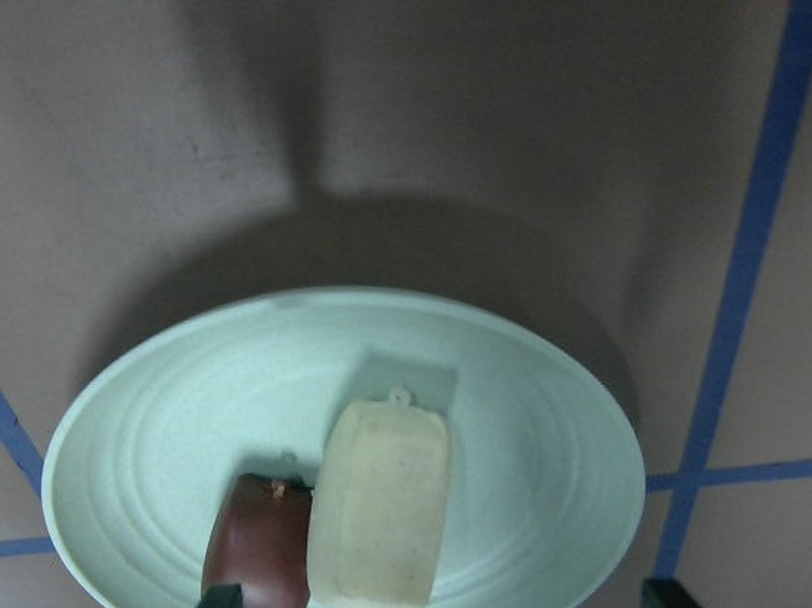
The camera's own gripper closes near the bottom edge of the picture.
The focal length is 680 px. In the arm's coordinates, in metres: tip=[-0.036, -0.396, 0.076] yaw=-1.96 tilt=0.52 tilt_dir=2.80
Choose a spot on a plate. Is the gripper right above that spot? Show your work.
Plate: at (241, 390)
Where the gripper would land: (420, 436)
Error right in the image ≈ -0.056 m
Error up in the image ≈ 0.003 m
Image right, in the arm's axes = (cos(yaw), sin(yaw)) = (cos(-1.96), sin(-1.96)) = (-0.379, -0.925)
Image up, in the arm's axes = (-sin(yaw), cos(yaw)) = (0.925, -0.379)
Move = error right · image right + error up · image up = -0.056 · (-0.379, -0.925) + 0.003 · (0.925, -0.379) = (0.024, 0.051) m
New position = tip + move = (-0.036, -0.396) + (0.024, 0.051) = (-0.012, -0.345) m
Distance to move = √(0.024² + 0.051²) = 0.056 m
Lined up (within 0.02 m)? 0.056 ≥ 0.02, so no
